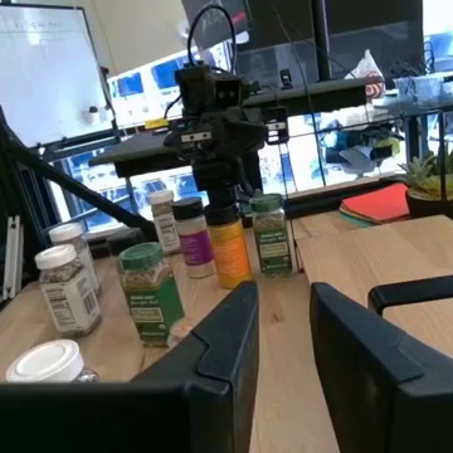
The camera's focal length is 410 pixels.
With pixel x increasing to the right, is the image centre's x minus the white-capped jar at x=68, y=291's x-coordinate negative or positive? -> Positive
Suppose the picture is shown in a mirror. Does the white-capped jar then appear on the left? -> No
